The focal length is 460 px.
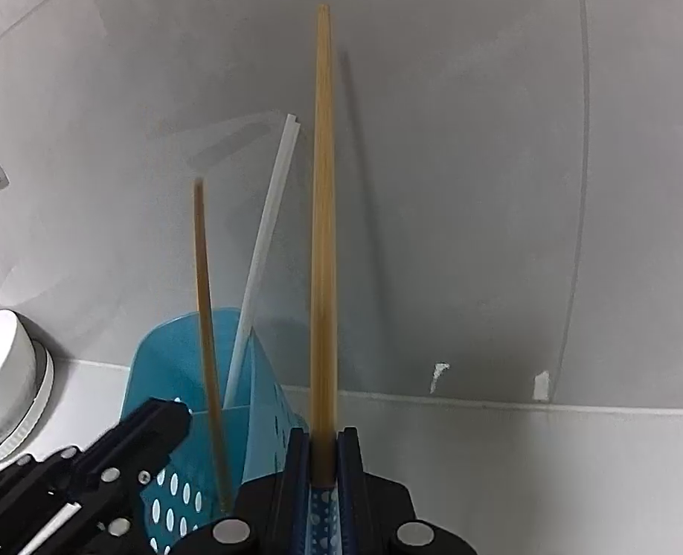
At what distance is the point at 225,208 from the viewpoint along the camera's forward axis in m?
0.248

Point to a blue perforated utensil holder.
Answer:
(182, 368)

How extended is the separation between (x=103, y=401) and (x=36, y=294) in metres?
0.129

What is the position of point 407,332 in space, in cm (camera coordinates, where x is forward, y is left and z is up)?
(27.9, -4.1, -3.3)

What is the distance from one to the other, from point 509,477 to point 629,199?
0.190 metres

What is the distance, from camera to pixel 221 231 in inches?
10.26

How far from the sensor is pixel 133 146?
231 mm

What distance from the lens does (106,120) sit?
222 millimetres

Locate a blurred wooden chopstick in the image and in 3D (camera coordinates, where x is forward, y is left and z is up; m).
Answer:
[208, 323], at (0.260, 0.078, -0.026)

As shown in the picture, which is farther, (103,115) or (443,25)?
(103,115)

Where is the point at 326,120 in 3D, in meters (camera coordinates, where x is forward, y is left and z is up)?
(0.150, 0.005, 0.053)

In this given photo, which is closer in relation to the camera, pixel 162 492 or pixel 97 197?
pixel 162 492

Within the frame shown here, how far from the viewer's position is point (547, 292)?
0.745ft

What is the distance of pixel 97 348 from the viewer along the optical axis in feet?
1.380

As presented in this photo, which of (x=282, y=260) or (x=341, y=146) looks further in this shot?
(x=282, y=260)

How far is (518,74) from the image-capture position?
0.158m

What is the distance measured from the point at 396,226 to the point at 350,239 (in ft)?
0.088

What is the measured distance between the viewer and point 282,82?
0.188m

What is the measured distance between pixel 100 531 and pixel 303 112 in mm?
184
